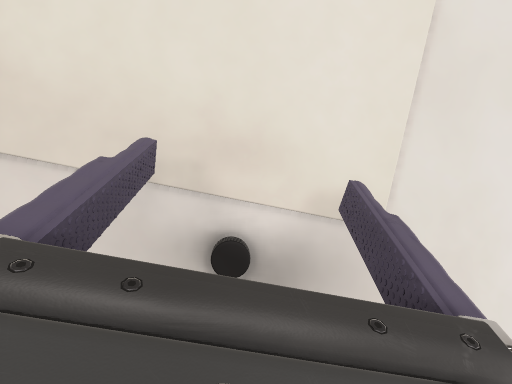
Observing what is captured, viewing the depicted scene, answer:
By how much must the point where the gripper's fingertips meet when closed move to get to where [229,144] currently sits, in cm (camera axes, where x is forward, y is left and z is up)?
(5.6, 2.0, 3.0)

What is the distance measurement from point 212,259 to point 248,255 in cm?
3.1

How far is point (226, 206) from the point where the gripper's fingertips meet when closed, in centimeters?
7.3

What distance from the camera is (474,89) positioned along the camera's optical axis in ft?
0.91

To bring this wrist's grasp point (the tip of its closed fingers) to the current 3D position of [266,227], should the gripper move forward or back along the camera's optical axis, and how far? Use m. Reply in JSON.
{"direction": "forward", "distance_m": 0.069}

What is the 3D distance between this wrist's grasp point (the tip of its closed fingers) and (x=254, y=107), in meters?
0.08

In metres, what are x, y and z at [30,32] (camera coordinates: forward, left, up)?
(0.246, 0.181, 0.128)

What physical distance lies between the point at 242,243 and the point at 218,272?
0.03 metres

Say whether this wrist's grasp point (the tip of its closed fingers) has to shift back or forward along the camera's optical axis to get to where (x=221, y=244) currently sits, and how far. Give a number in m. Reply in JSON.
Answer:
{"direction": "forward", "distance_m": 0.051}

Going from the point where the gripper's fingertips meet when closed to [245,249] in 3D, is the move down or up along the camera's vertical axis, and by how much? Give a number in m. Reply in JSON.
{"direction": "down", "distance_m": 0.059}

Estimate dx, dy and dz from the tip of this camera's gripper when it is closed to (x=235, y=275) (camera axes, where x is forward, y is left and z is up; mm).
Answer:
(54, 15, -82)

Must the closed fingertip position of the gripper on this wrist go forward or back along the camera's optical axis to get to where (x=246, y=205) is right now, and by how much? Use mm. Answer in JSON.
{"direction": "forward", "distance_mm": 66}

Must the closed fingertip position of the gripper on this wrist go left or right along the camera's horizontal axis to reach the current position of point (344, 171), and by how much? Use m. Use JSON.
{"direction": "right", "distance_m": 0.081}

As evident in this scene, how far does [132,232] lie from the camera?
0.27 meters

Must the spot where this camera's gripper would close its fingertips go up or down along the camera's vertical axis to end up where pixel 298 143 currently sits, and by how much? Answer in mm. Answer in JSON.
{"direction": "up", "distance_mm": 32}

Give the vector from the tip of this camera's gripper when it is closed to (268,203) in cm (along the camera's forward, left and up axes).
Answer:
(6.3, -1.4, -2.1)

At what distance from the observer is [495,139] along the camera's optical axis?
28.3cm

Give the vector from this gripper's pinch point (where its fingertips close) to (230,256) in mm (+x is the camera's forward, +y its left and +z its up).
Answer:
(53, 19, -65)

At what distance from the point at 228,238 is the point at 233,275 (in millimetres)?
32

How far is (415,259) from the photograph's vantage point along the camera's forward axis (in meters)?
0.13
